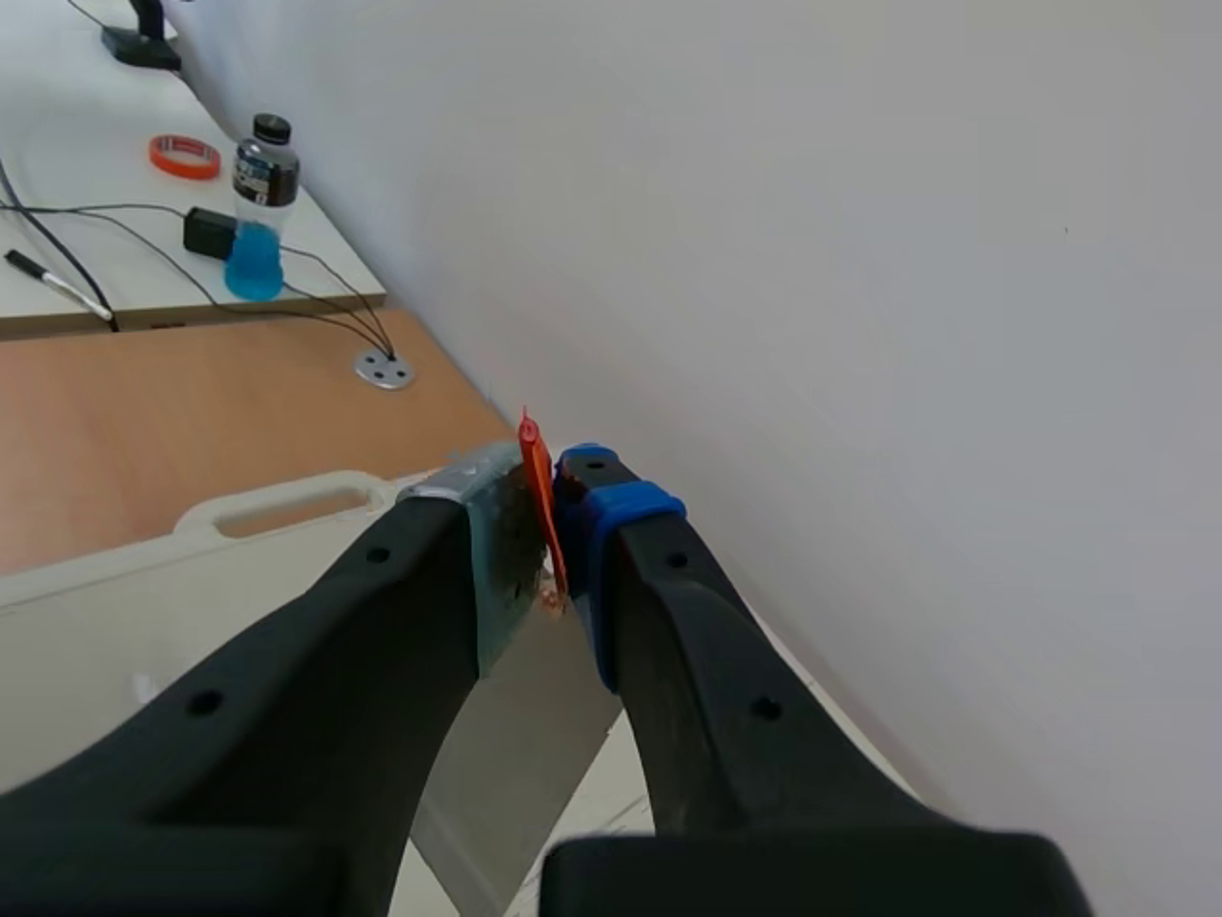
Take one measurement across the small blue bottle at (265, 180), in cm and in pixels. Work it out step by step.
True size ≈ 22.8 cm
Opposite edges: (256, 300), (271, 116)
Size in the image = √((271 − 256)² + (300 − 116)²) = 185 px
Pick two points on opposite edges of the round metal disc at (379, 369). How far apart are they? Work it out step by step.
True size ≈ 7.4 cm
Opposite edges: (355, 360), (410, 381)
Size in the image = √((410 − 355)² + (381 − 360)²) = 59 px
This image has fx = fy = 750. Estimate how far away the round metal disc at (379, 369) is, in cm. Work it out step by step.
Depth = focal length × true size / size in the image = 750 × 7.4 / 59 = 94.1 cm
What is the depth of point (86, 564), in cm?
39.7
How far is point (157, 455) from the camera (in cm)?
73.4
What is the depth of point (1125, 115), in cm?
46.6
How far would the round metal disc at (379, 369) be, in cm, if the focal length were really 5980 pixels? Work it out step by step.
Depth = focal length × true size / size in the image = 5980 × 7.4 / 59 = 750.0 cm
